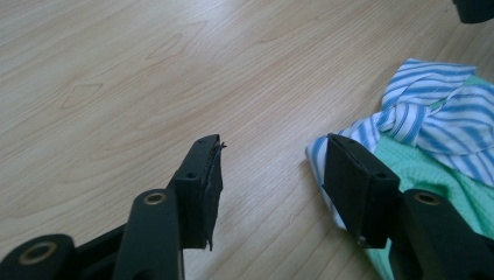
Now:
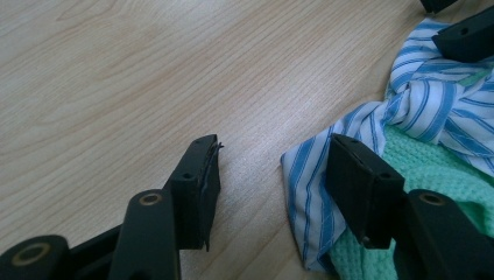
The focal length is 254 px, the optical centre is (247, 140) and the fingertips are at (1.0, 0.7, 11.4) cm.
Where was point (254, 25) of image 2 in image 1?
[285, 65]
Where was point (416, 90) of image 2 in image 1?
[400, 108]
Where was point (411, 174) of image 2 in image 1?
[398, 166]
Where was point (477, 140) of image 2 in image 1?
[440, 141]
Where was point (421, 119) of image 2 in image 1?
[403, 127]
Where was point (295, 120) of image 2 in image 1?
[315, 133]
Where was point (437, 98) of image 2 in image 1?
[413, 114]
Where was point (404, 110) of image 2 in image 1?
[392, 120]
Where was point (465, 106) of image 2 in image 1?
[431, 121]
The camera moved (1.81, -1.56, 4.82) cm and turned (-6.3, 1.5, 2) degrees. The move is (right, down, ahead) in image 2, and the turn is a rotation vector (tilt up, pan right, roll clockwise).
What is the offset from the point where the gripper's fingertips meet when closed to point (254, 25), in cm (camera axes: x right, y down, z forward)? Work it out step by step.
In image 1: (285, 65)
Lens distortion: small
Without the rotation = (285, 65) rotated by (6.3, -1.5, -2) degrees = (276, 33)
Disparity in x = 276 - 254 = 22 px
Pixels from centre = 276 - 247 = 29 px
Depth = (focal length · move right - pixels from centre · move ahead) / disparity = (254 · 1.81 - 29 · 4.82) / 22 = (459.74 - 139.78) / 22 = 319.96 / 22 = 14.5 cm
Right of the camera = (x - centre x) · depth / focal length = (254 - 247) · 14.5 / 254 = 0.4 cm
Down from the camera = (y - centre y) · depth / focal length = (25 - 140) · 14.5 / 254 = -6.6 cm
From the fingertips = (right, down, depth) - fingertips = (0.4, -6.6, 14.5) - (1.0, 0.7, 11.4) = (-0.6, -7.3, 3.1) cm
Between the fingers? no
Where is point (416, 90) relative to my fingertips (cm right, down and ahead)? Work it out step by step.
In image 1: (400, 108)
Lens distortion: small
Without the rotation = (400, 108) rotated by (6.3, -1.5, -2) degrees = (392, 75)
Disparity in x = 392 - 416 = -24 px
Pixels from centre = 392 - 247 = 145 px
Depth = (focal length · move right - pixels from centre · move ahead) / disparity = (254 · 1.81 - 145 · 4.82) / (-24) = (459.74 - 698.9) / (-24) = -239.16 / (-24) = 10.0 cm
Right of the camera = (x - centre x) · depth / focal length = (416 - 247) · 10.0 / 254 = 6.7 cm
Down from the camera = (y - centre y) · depth / focal length = (90 - 140) · 10.0 / 254 = -2.0 cm
From the fingertips = (right, down, depth) - fingertips = (6.7, -2.0, 10.0) - (1.0, 0.7, 11.4) = (5.7, -2.7, -1.4) cm
Between the fingers? no
